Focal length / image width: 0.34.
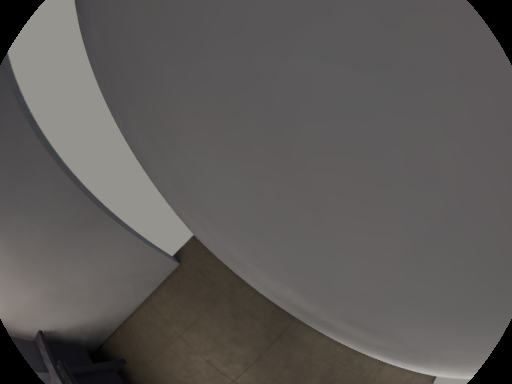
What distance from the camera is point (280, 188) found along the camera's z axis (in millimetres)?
82

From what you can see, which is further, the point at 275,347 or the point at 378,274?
the point at 275,347

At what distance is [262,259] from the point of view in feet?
0.723

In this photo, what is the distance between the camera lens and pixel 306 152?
0.057 meters

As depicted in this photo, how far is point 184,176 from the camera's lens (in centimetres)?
19.9

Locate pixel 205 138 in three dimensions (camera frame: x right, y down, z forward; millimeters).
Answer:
(-31, -32, 98)

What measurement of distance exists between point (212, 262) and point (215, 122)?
1545 millimetres

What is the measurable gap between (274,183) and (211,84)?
0.178ft

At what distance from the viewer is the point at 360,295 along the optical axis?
4.01 inches

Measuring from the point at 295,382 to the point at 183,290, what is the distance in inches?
50.61

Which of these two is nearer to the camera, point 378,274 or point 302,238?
point 378,274

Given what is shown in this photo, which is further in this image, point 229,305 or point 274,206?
point 229,305

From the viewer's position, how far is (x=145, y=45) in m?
0.066

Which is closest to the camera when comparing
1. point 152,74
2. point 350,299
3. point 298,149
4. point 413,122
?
point 413,122

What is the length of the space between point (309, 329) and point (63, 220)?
1.752m

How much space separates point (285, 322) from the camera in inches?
43.38

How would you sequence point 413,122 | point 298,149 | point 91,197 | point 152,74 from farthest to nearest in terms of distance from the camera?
1. point 91,197
2. point 152,74
3. point 298,149
4. point 413,122

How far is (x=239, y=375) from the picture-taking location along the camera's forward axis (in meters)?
0.811

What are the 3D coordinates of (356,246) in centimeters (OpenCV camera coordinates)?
(4.8, 2.6, 7.0)

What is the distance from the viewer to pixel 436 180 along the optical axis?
0.028 meters

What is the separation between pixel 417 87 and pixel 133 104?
0.845ft

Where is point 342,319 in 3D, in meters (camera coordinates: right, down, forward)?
(0.141, 0.207, 0.200)

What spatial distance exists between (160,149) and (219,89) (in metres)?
0.179
